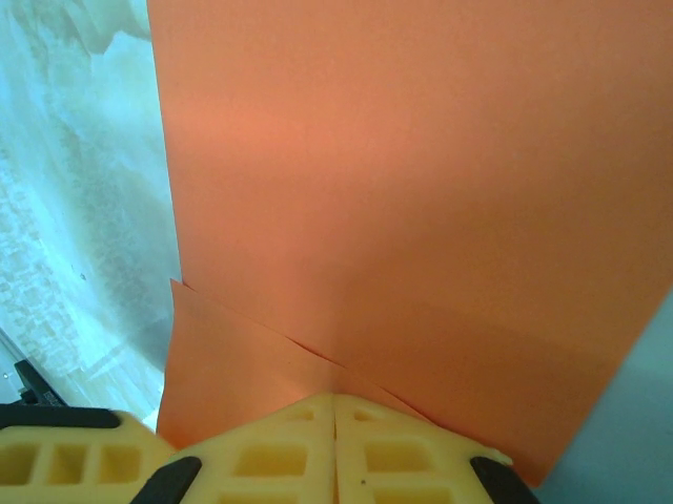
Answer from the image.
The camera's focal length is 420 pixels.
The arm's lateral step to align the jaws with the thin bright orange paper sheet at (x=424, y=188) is 12 millimetres to the right.
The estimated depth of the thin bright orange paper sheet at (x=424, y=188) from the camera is 59 millimetres.
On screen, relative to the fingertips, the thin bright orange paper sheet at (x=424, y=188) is higher.
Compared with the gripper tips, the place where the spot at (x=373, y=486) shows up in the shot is lower.
